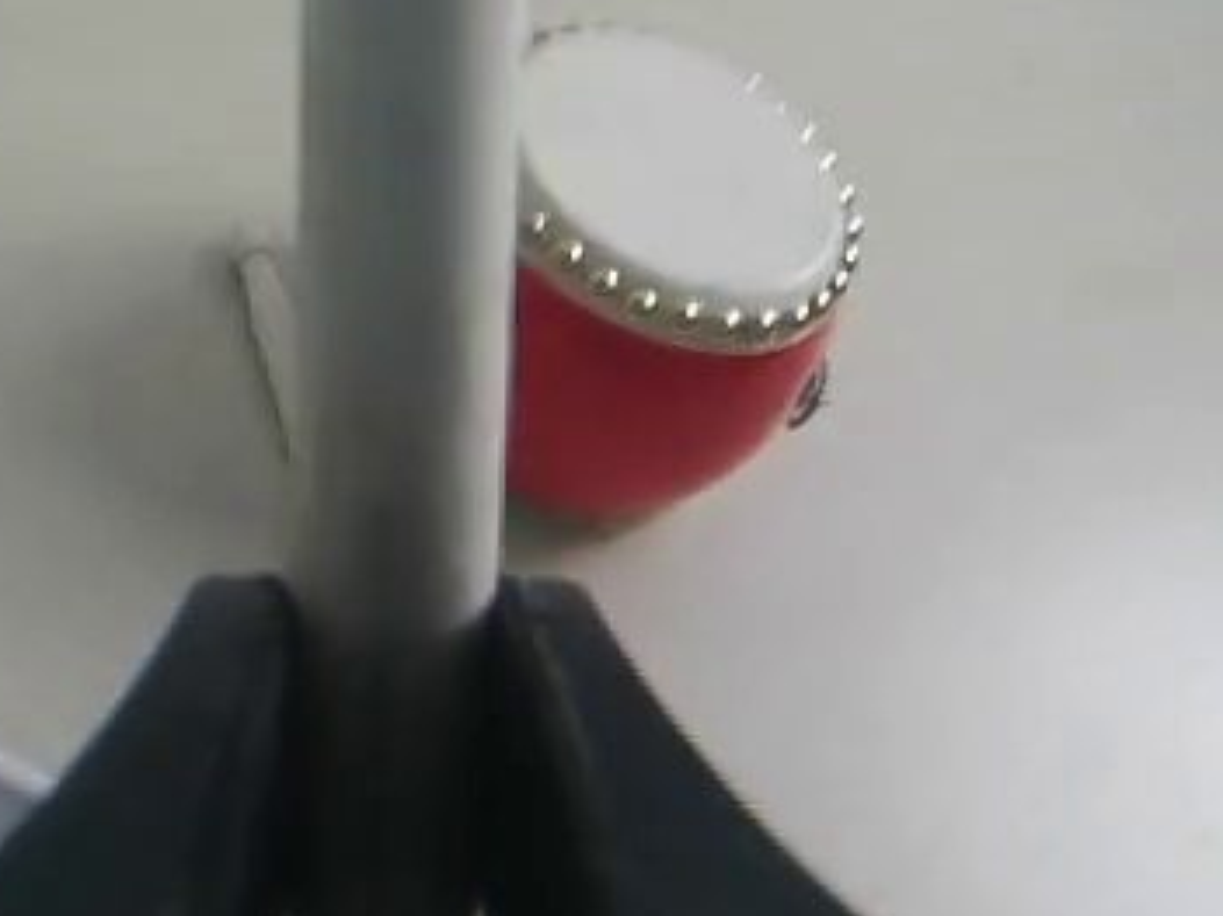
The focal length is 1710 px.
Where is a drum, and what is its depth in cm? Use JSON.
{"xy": [691, 228], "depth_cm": 47.0}
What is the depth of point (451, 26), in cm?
9.5
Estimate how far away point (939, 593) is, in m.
0.552
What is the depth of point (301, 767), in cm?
10.4
